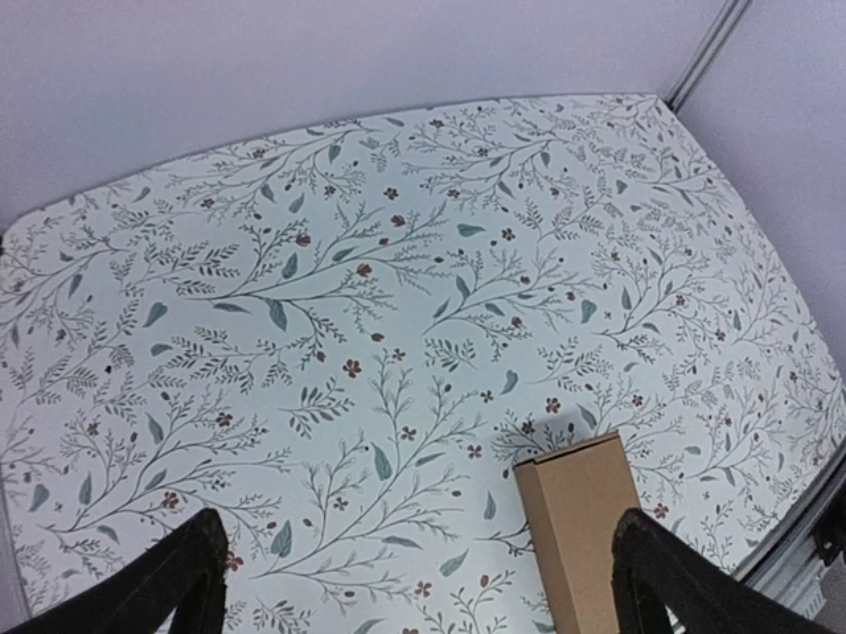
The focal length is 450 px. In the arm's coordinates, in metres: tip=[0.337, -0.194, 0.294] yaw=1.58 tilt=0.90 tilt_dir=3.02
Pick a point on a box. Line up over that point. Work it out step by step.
Box: at (576, 489)
Where the gripper would land: (362, 523)
Error right in the picture ≈ 0.172 m
Error up in the picture ≈ 0.023 m
Picture right, in the arm's axes = (cos(yaw), sin(yaw)) = (cos(1.58), sin(1.58)) = (-0.009, 1.000)
Picture up, in the arm's axes = (-sin(yaw), cos(yaw)) = (-1.000, -0.009)
Move = error right × picture right + error up × picture up = 0.172 × (-0.009, 1.000) + 0.023 × (-1.000, -0.009) = (-0.025, 0.172) m
New position = tip + move = (0.337, -0.194) + (-0.025, 0.172) = (0.312, -0.022) m
Distance to move = √((-0.025)² + 0.172²) = 0.174 m
Lined up to begin with (within 0.02 m)? 0.174 ≥ 0.02, so no
